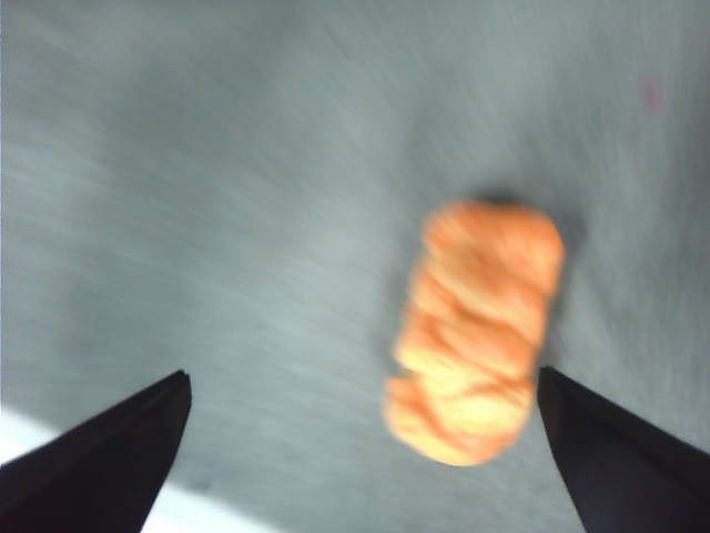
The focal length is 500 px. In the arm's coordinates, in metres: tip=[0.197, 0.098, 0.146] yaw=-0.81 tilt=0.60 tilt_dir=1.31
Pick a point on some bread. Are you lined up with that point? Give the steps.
Bread: pixel (477, 327)
Where the gripper would land if lowered straight down: (439, 362)
Error right in the picture ≈ 0.016 m
Error up in the picture ≈ 0.015 m
Picture right, in the arm's axes = (cos(yaw), sin(yaw)) = (cos(-0.81), sin(-0.81)) = (0.689, -0.724)
Picture up, in the arm's axes = (-sin(yaw), cos(yaw)) = (0.724, 0.689)
Move = error right × picture right + error up × picture up = 0.016 × (0.689, -0.724) + 0.015 × (0.724, 0.689) = (0.022, -0.001) m
Target = tip + move = (0.197, 0.098) + (0.022, -0.001) = (0.219, 0.097) m
Length of the move = √(0.022² + (-0.001)²) = 0.022 m
Lined up (within 0.02 m)? 0.022 ≥ 0.02, so no
